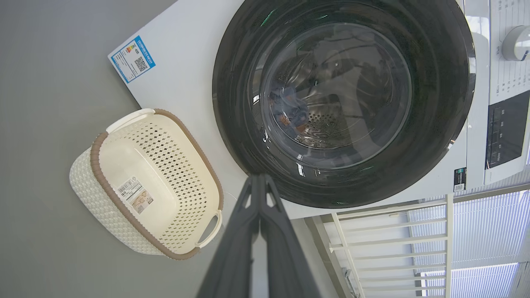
If the camera had to face away from the basket at [146, 185], which way would it rotate, right or left?
(A) right
(B) left
Answer:
A
If the basket at [146, 185] were pushed directly toward the centre of the photo, which way would it move in the image, left or right?
(A) right
(B) left
Answer:
A
If you faced the camera, which of your ears, left or right, would be farther from the white washing machine at [372, 104]?
(A) left
(B) right
Answer:
B
